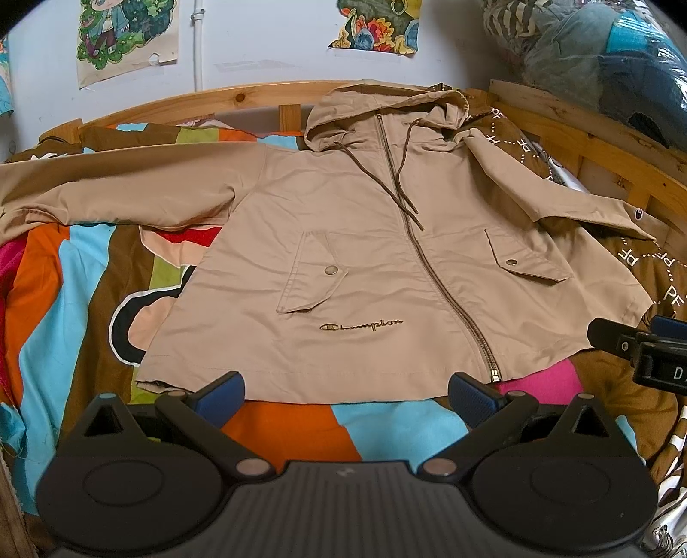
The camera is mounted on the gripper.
### Is it the point at (388, 443) or the point at (515, 418) that's closer to the camera?
the point at (515, 418)

### camera distance: the point at (281, 120) less than the point at (214, 390)? (Y/N)
N

### Can you tell how much farther the camera is from the point at (417, 296) than from the point at (146, 509)?
30.1 cm

### The point at (237, 244) — depth?
38.8 cm

